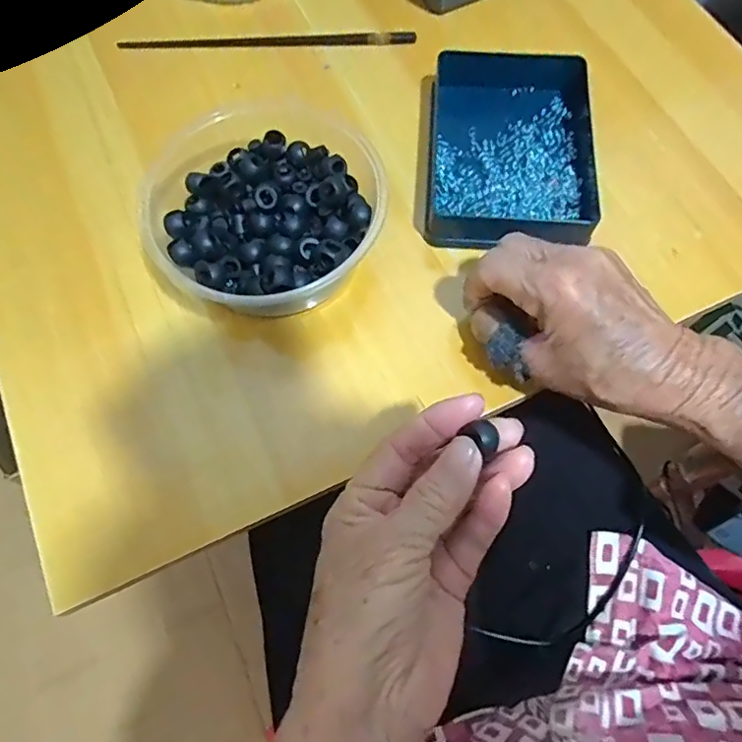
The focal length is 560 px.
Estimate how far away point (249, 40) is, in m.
0.446
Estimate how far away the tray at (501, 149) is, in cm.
39.1
